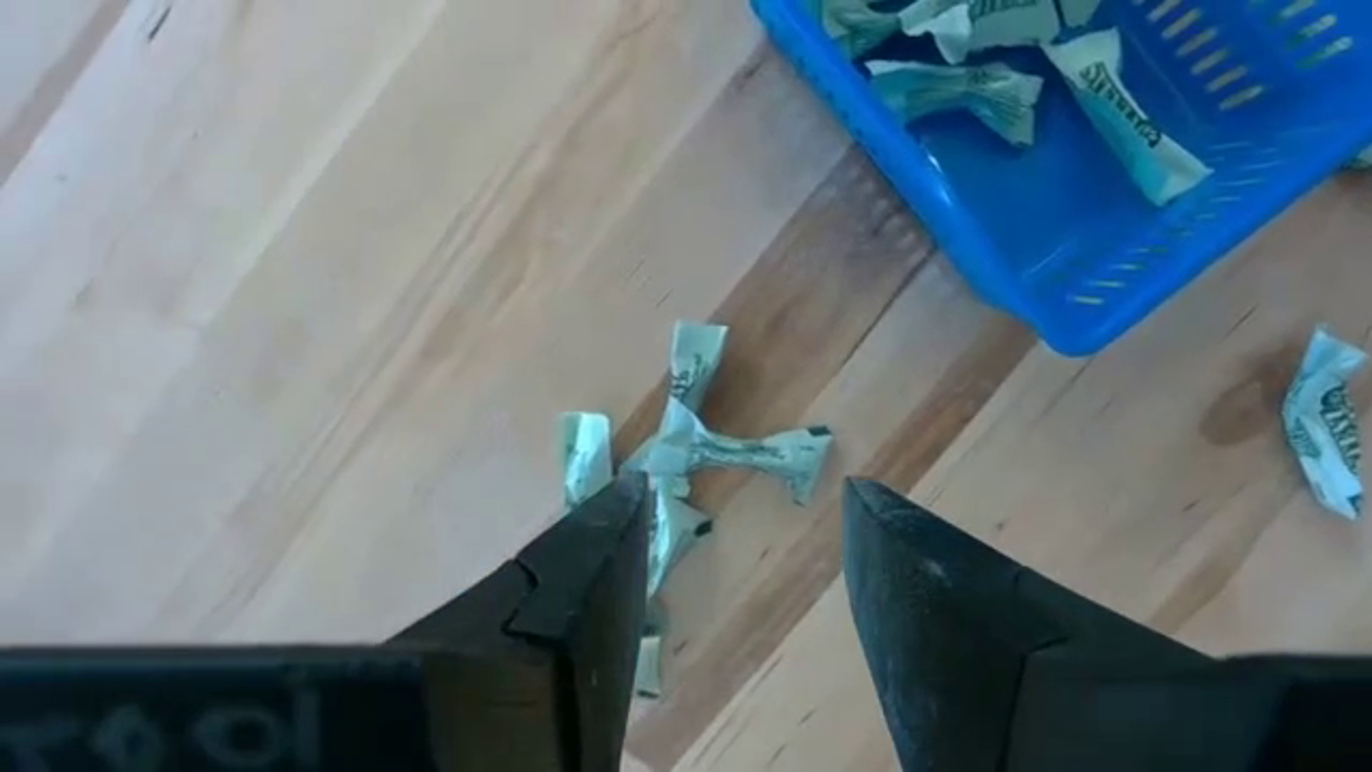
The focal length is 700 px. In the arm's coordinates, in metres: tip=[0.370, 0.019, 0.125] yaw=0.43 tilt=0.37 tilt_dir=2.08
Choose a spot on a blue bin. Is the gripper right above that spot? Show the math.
Blue bin: pixel (1246, 67)
Spot straight below the gripper: (735, 460)
Error right in the image ≈ 0.146 m
Error up in the image ≈ 0.112 m
Image right, in the arm's axes = (cos(yaw), sin(yaw)) = (cos(0.43), sin(0.43)) = (0.909, 0.417)
Image up, in the arm's axes = (-sin(yaw), cos(yaw)) = (-0.417, 0.909)
Move = error right · image right + error up · image up = 0.146 · (0.909, 0.417) + 0.112 · (-0.417, 0.909) = (0.086, 0.163) m
Target = tip + move = (0.370, 0.019) + (0.086, 0.163) = (0.456, 0.182) m
Length of the move = √(0.086² + 0.163²) = 0.184 m
Lined up (within 0.02 m)? 0.184 ≥ 0.02, so no
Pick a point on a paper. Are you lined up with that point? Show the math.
Paper: pixel (1317, 408)
Spot straight below the gripper: (735, 460)
Error right in the image ≈ 0.180 m
Error up in the image ≈ 0.015 m
Image right, in the arm's axes = (cos(yaw), sin(yaw)) = (cos(0.43), sin(0.43)) = (0.909, 0.417)
Image up, in the arm's axes = (-sin(yaw), cos(yaw)) = (-0.417, 0.909)
Move = error right · image right + error up · image up = 0.180 · (0.909, 0.417) + 0.015 · (-0.417, 0.909) = (0.157, 0.089) m
Target = tip + move = (0.370, 0.019) + (0.157, 0.089) = (0.527, 0.108) m
Length of the move = √(0.157² + 0.089²) = 0.180 m
Lined up (within 0.02 m)? 0.180 ≥ 0.02, so no
